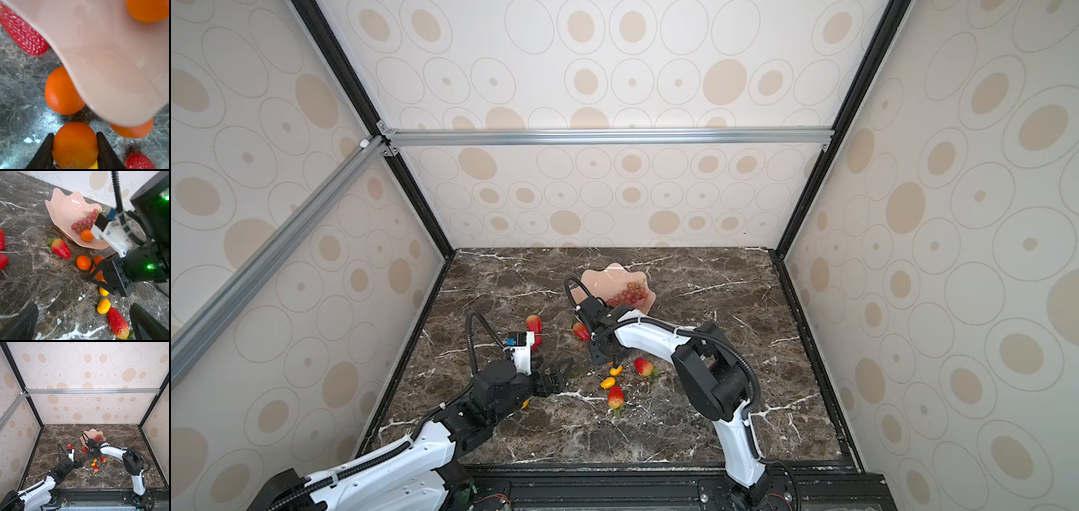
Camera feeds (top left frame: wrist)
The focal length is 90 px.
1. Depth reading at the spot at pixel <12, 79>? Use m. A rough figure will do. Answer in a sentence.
The image puts the spot at pixel <12, 79> at a depth of 0.10 m.
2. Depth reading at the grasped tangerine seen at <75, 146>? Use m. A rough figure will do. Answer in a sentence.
The image puts the grasped tangerine seen at <75, 146> at a depth of 0.07 m.
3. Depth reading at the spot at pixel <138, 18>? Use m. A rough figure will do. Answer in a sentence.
The image puts the spot at pixel <138, 18> at a depth of 0.08 m.
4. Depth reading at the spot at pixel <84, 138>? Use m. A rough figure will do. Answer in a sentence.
The image puts the spot at pixel <84, 138> at a depth of 0.08 m.
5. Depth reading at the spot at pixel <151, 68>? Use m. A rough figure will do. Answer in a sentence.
The image puts the spot at pixel <151, 68> at a depth of 0.07 m.
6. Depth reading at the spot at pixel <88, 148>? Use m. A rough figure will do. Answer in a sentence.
The image puts the spot at pixel <88, 148> at a depth of 0.07 m.
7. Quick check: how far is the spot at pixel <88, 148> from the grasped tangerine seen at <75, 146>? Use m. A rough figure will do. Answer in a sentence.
The grasped tangerine seen at <75, 146> lies at a distance from the spot at pixel <88, 148> of about 0.01 m.
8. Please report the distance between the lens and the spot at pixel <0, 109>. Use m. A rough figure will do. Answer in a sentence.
From the lens, the spot at pixel <0, 109> is about 0.11 m away.
